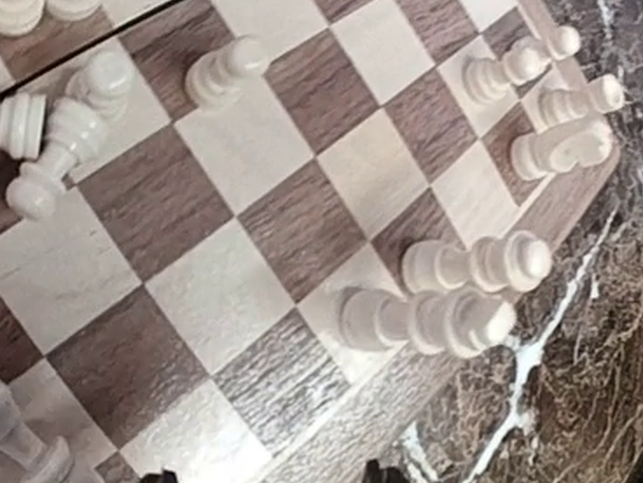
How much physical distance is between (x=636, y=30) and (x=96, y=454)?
36.5 cm

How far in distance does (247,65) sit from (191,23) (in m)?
0.034

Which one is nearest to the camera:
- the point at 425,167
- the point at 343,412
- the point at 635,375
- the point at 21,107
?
the point at 21,107

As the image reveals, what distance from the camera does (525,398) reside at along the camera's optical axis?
0.240m

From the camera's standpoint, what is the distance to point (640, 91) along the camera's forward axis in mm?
316

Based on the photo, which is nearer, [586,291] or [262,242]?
[262,242]

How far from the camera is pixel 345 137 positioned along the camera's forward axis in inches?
6.97

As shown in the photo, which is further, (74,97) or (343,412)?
(343,412)

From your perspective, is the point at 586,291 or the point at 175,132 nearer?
the point at 175,132

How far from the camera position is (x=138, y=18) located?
14.8cm

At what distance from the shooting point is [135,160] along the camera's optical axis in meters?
0.145

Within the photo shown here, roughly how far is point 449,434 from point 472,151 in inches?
4.15

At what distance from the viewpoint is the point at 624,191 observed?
293 millimetres

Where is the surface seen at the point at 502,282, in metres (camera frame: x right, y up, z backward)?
(0.047, -0.011, -0.152)

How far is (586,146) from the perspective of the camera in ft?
0.615

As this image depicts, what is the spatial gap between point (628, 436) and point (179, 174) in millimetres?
266

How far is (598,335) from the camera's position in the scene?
0.884 feet

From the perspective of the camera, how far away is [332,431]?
167mm

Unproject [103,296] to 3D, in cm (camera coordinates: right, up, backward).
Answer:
(-5.2, -1.4, -13.9)

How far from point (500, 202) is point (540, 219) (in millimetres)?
23

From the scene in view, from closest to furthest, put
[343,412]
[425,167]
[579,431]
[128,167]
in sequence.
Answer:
[128,167]
[343,412]
[425,167]
[579,431]

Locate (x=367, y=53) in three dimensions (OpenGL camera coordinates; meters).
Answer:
(0.015, 0.059, -0.184)

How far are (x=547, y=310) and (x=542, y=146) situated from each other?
0.084 meters
